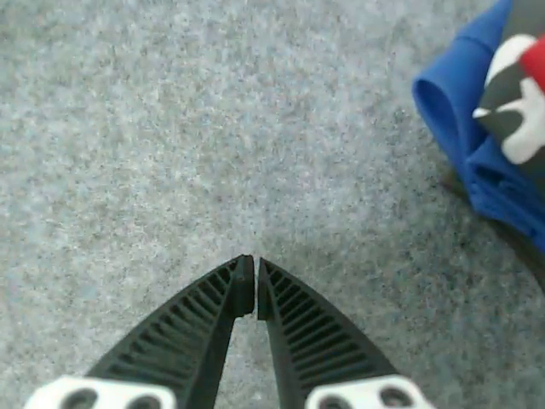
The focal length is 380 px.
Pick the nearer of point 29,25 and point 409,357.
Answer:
Point 409,357 is closer to the camera.
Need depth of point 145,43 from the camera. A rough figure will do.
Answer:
Maybe 148 mm.
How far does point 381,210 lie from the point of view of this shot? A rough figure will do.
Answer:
Depth: 138 mm.
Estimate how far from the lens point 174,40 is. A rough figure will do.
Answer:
About 148 mm.
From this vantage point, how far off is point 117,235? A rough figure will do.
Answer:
Its depth is about 142 mm.
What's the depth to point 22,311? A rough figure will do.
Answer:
Point 22,311 sits about 140 mm away.
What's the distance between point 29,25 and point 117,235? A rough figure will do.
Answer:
92 mm
